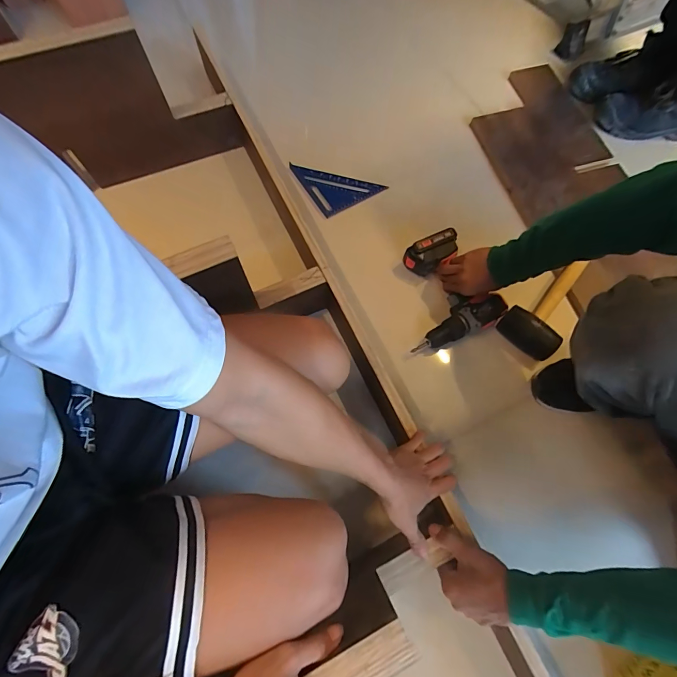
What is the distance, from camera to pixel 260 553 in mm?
349

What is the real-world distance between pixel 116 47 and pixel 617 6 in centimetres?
115.4

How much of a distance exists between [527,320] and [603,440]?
0.258 meters

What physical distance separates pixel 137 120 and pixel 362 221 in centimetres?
54.4

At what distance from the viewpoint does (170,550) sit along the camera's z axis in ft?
1.112

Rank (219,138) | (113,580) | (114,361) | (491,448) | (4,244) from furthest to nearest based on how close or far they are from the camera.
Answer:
(219,138), (491,448), (113,580), (114,361), (4,244)

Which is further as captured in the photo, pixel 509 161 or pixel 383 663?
pixel 509 161

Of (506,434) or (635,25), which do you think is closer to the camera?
(506,434)

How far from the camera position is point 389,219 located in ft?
2.843

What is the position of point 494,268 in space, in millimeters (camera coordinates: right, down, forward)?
(283, -127, 661)

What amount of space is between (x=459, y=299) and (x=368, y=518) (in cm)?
45.7

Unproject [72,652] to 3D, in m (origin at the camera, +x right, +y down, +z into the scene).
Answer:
(-0.212, 0.250, 0.292)

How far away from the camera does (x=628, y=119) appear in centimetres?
88.9

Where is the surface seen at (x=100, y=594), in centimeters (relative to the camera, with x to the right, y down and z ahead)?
(-20.2, 21.7, 31.0)

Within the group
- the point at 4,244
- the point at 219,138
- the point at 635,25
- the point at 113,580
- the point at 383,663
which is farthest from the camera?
the point at 635,25

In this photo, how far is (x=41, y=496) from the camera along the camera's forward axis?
0.356 meters

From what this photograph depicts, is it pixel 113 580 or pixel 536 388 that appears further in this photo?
pixel 536 388

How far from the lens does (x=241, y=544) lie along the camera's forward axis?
0.353 meters

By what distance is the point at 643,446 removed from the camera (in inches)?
25.86

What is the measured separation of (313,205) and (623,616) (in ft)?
2.866

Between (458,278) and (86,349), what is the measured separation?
2.111 ft

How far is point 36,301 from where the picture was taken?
0.195 m

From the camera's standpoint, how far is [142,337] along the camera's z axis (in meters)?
0.239
